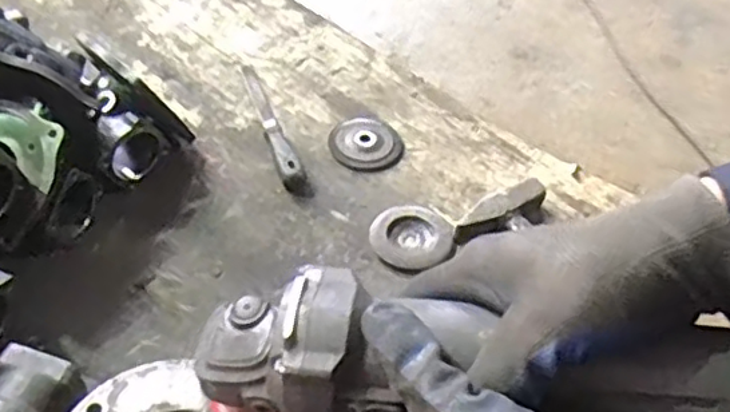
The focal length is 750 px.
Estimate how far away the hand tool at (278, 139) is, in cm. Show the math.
Opposite edges: (242, 64), (303, 196)
Real size across the line of sight ≈ 19.4 cm
Size in pixels = √((303 - 242)² + (196 - 64)²) = 145 px
Distance from the camera = focal length × real size / size in pixels = 750 × 19.4 / 145 = 100.3 cm
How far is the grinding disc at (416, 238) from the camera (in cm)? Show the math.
Opposite edges: (368, 238), (453, 238)
Real size across the line of sight ≈ 10.1 cm
Size in pixels = 453 - 368 = 85 px
Distance from the camera = focal length × real size / size in pixels = 750 × 10.1 / 85 = 89.1 cm
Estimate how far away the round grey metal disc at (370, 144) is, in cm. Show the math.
Opposite edges: (327, 144), (404, 144)
Real size across the line of sight ≈ 10.1 cm
Size in pixels = 404 - 327 = 77 px
Distance from the camera = focal length × real size / size in pixels = 750 × 10.1 / 77 = 98.4 cm
